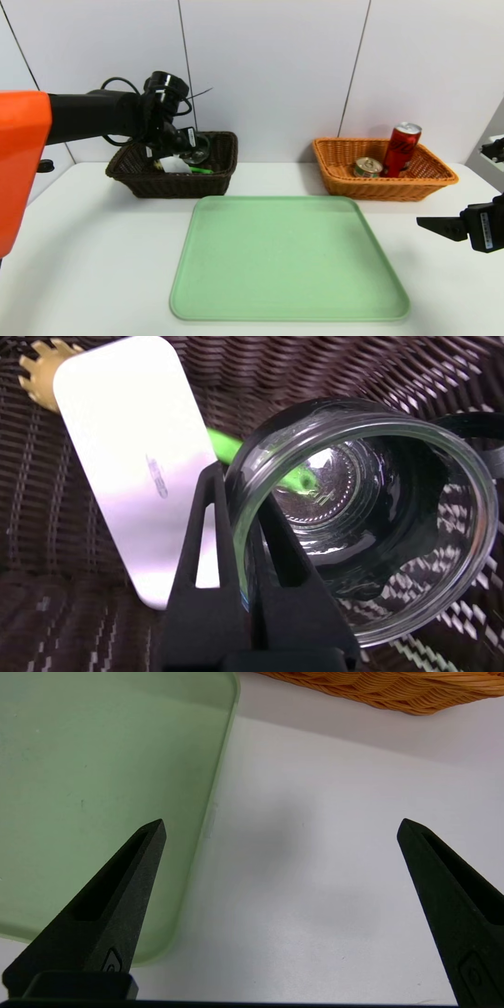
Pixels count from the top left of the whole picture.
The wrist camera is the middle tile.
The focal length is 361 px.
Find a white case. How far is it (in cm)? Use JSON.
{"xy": [131, 460], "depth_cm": 16.9}
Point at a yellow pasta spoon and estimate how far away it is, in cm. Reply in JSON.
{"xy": [39, 374], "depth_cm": 18.9}
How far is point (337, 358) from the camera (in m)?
0.188
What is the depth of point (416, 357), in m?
0.175
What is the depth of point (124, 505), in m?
0.168
